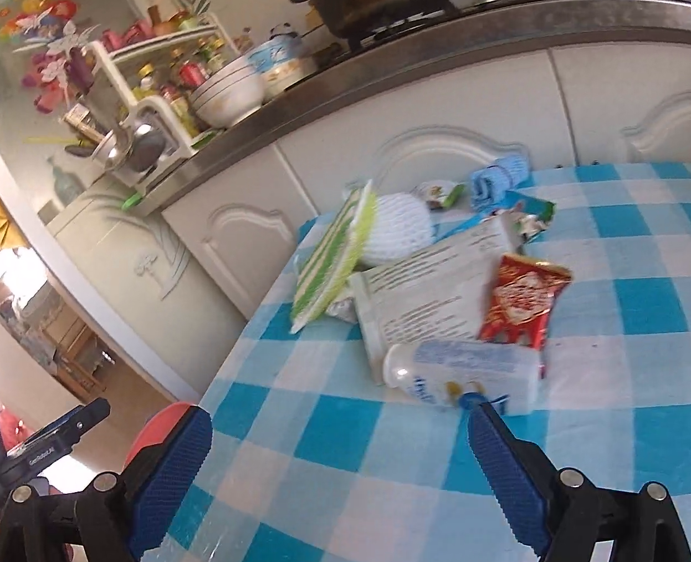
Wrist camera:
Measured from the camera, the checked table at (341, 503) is 17.8 cm away.
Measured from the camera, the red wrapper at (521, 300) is 19.7 cm away.
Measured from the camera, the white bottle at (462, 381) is 17.0 cm away.
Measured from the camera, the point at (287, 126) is 46.2 cm away.
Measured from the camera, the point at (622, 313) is 18.2 cm away.
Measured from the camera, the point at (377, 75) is 35.1 cm away.
